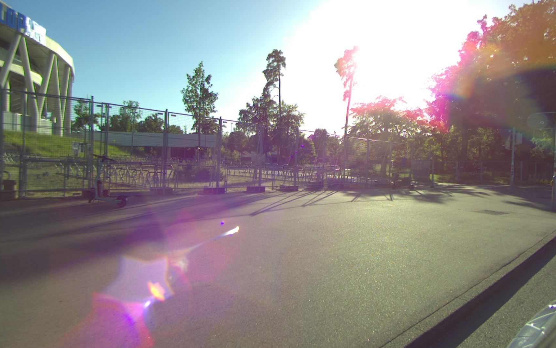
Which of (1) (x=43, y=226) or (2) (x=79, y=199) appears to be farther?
(2) (x=79, y=199)

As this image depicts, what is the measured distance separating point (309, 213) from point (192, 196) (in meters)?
4.45

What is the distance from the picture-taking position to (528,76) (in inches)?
1012

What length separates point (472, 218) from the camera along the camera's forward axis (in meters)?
8.18

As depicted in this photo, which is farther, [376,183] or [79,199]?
[376,183]

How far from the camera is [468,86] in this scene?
113 feet

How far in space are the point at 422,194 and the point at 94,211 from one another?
39.8 feet

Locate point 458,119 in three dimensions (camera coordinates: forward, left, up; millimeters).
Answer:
(38315, -21588, 6265)

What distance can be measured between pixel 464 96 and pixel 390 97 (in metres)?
14.1

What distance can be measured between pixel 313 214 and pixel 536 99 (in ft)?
97.5

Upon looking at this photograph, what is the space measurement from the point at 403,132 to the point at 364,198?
40.7 meters

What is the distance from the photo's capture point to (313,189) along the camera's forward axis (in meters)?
14.8

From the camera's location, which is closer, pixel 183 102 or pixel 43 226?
pixel 43 226

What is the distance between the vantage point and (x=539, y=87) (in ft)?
88.0

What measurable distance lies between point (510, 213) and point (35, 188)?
1466 cm

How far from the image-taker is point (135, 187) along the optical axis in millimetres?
11917

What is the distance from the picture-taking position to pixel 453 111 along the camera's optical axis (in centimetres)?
3768

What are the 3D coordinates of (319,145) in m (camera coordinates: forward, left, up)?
(15.82, -2.06, 1.38)

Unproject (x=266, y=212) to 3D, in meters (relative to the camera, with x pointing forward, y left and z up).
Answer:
(7.79, 0.29, -0.89)

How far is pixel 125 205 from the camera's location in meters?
8.01

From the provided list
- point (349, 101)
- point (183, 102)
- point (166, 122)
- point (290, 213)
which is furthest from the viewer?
point (349, 101)

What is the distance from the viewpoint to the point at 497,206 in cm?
1109

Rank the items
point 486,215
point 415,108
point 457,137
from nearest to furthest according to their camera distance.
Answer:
point 486,215, point 415,108, point 457,137
